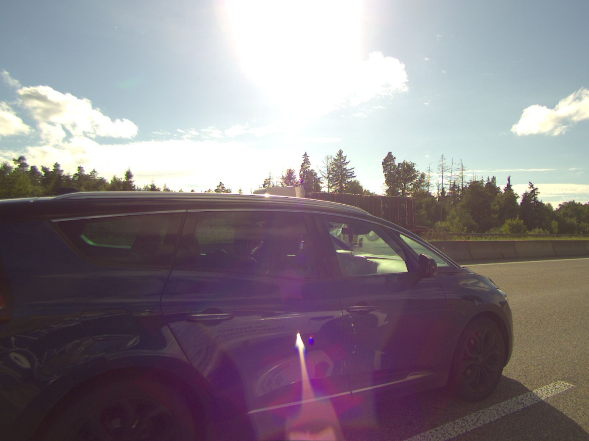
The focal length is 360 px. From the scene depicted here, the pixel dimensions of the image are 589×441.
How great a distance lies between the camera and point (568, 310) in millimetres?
6274

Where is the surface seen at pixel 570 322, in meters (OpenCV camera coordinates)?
(4.23, 1.51, 5.49)

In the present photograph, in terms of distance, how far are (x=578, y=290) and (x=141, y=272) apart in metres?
9.86

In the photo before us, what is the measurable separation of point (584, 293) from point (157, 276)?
9.32 meters

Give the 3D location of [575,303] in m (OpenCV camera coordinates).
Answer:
(5.31, 1.52, 6.77)

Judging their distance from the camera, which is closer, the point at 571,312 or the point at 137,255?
the point at 137,255

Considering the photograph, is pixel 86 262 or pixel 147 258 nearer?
pixel 147 258

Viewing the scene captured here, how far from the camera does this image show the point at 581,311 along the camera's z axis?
245 inches

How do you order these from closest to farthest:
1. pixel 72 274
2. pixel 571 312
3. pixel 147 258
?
pixel 147 258 < pixel 72 274 < pixel 571 312

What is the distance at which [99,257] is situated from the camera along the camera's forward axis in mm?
2644

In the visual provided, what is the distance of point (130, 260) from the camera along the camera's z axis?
1.85 m

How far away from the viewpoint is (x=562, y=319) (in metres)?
5.62

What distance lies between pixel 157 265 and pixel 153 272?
77mm

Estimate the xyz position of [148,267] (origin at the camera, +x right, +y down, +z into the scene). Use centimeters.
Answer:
(-73, 23, 181)

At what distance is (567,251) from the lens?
64.7ft

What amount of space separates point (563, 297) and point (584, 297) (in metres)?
0.53

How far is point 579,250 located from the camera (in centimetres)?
2071

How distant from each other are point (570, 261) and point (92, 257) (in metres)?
17.4

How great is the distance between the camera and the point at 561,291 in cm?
816

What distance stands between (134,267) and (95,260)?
0.99 m

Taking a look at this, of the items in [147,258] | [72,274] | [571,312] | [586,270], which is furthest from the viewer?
[586,270]

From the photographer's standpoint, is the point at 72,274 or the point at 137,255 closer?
the point at 137,255

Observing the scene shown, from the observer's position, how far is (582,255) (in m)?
17.8
